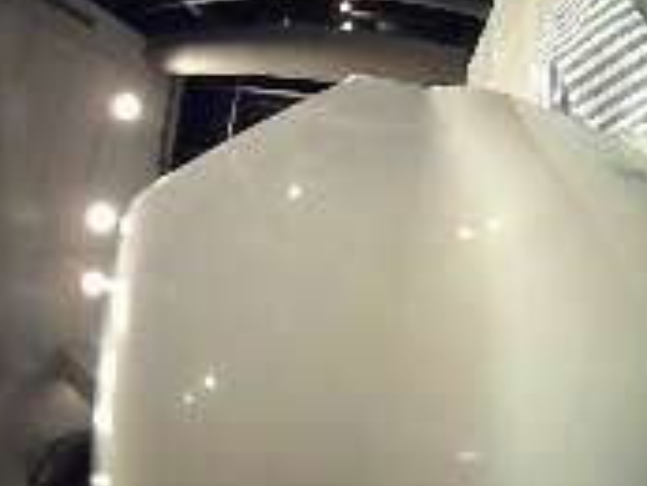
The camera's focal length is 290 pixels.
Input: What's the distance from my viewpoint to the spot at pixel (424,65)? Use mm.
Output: 2235 mm
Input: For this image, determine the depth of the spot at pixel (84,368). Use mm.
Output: 2890 mm
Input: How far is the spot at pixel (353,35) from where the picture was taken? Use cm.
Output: 229.6 cm
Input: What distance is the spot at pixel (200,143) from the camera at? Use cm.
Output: 407.0 cm
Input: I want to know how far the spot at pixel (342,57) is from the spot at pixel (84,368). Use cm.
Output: 476.1 cm
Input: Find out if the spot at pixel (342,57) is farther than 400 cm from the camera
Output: no
